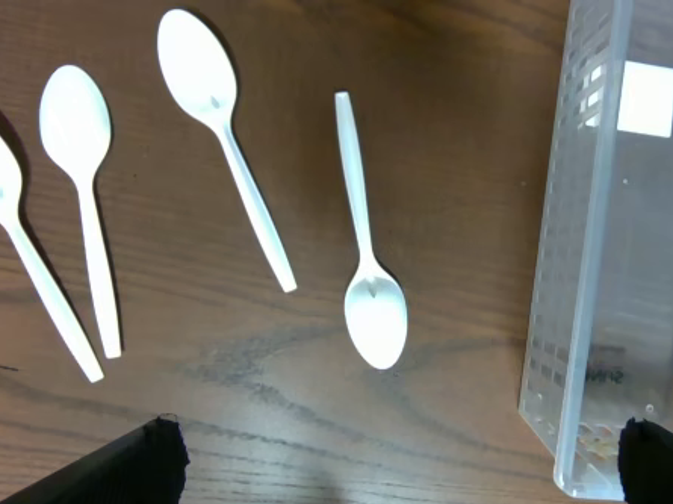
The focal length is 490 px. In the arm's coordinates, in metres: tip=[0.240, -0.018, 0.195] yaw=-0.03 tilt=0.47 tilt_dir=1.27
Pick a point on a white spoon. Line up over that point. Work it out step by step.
White spoon: pixel (76, 120)
Going straight down, the gripper lands at: (350, 326)
Gap right in the picture ≈ -0.156 m
Gap up in the picture ≈ 0.117 m
Picture right, in the arm's axes = (cos(yaw), sin(yaw)) = (cos(-0.03), sin(-0.03)) = (1.000, -0.030)
Picture up, in the arm's axes = (-sin(yaw), cos(yaw)) = (0.030, 1.000)
Move = gap right × picture right + gap up × picture up = -0.156 × (1.000, -0.030) + 0.117 × (0.030, 1.000) = (-0.152, 0.122) m
Target = tip + move = (0.240, -0.018) + (-0.152, 0.122) = (0.088, 0.104) m
Length of the move = √((-0.152)² + 0.122²) = 0.195 m
Lined up before moving (within 0.02 m)? 0.195 ≥ 0.02, so no
